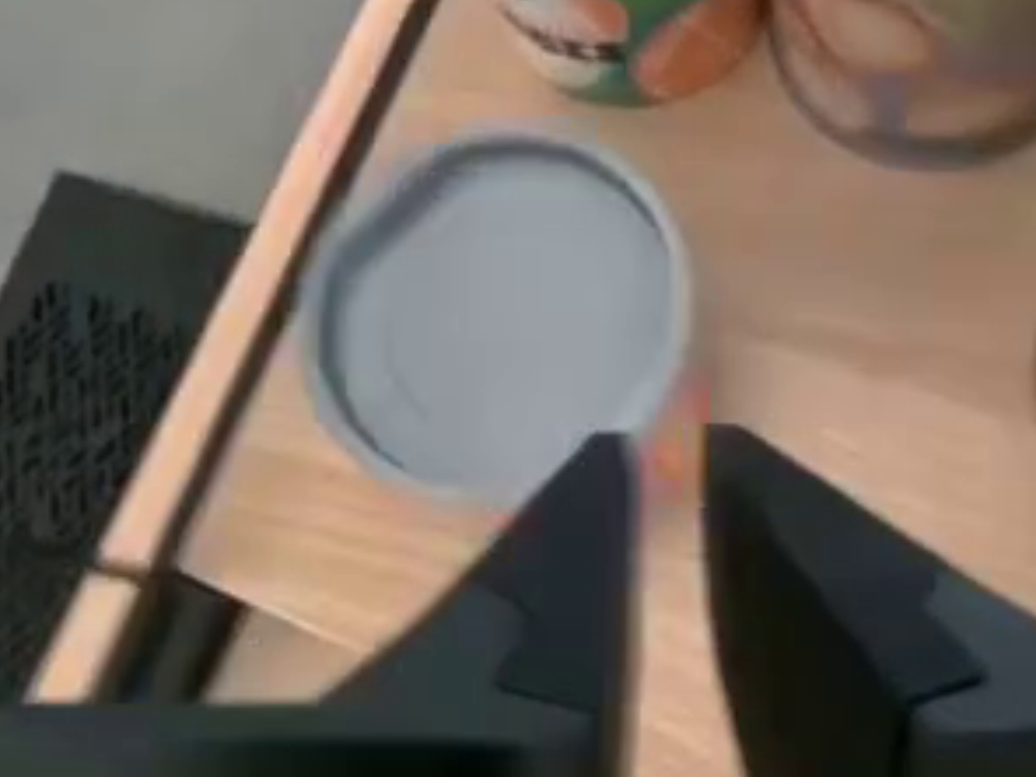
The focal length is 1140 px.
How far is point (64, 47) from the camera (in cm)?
142.3
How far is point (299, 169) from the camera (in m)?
0.292
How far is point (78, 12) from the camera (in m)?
1.438
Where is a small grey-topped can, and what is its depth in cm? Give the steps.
Position in the image: (495, 306)
Edges: (359, 453), (649, 189)
Size in pixels = √((649 - 359)² + (453 - 189)²) = 392 px
True size ≈ 6.0 cm
Depth = focal length × true size / size in pixels = 1140 × 6.0 / 392 = 17.4 cm
